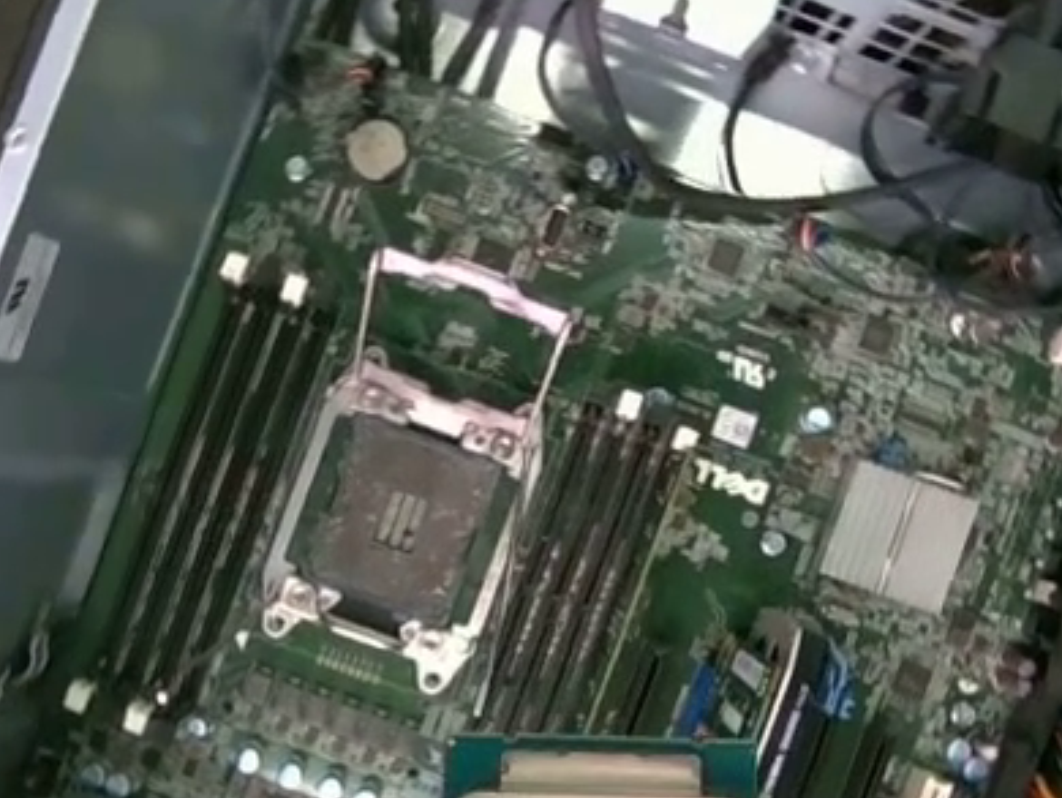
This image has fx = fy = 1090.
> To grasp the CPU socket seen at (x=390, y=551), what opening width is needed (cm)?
roughly 7.5 cm
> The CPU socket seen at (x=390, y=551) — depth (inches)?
roughly 14.2 in
